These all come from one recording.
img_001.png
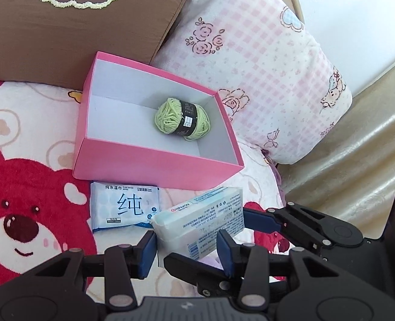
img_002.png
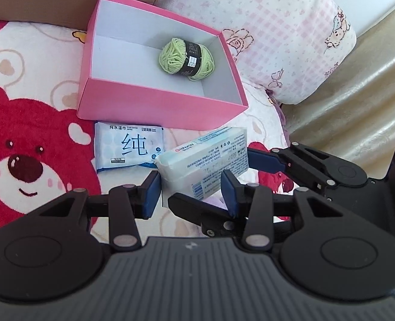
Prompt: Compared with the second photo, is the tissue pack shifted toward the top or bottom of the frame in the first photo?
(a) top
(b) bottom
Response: b

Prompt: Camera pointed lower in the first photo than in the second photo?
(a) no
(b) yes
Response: a

